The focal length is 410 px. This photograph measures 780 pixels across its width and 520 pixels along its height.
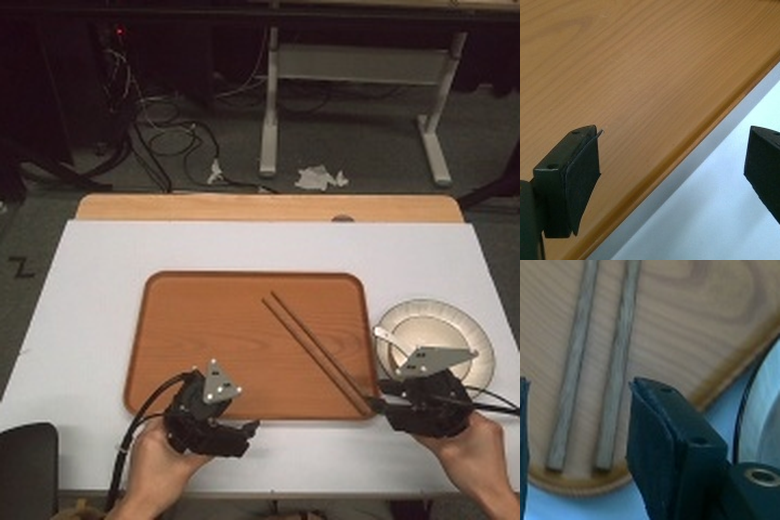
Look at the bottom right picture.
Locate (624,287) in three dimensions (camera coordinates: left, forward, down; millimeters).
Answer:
(13, 194, -48)

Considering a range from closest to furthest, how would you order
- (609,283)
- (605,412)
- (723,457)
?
(723,457) < (605,412) < (609,283)

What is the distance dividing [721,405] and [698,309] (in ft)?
0.153

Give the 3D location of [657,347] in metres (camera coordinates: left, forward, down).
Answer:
(-0.002, 0.186, -0.019)

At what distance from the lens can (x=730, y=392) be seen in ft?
0.607

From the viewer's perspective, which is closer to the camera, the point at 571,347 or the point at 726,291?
the point at 571,347

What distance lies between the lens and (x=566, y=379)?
0.171m

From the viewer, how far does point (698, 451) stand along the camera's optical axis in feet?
0.256

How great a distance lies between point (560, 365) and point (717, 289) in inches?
3.28

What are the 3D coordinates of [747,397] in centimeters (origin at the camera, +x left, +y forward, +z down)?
(-3.2, 15.2, 0.3)

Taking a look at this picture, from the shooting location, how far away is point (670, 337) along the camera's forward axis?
18.9cm

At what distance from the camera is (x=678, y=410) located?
0.091 m

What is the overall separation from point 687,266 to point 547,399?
95 mm

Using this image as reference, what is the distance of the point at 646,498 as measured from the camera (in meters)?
0.093

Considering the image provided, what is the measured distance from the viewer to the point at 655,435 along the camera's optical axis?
0.291ft

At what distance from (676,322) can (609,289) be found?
0.035m

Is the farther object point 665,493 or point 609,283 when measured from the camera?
point 609,283

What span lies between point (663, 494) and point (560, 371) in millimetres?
102

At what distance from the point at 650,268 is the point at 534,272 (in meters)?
0.056

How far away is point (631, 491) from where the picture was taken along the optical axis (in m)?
0.161

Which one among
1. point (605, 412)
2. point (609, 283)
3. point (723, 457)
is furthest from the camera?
point (609, 283)

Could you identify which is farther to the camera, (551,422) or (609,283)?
(609,283)

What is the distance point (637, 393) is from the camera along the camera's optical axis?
100mm
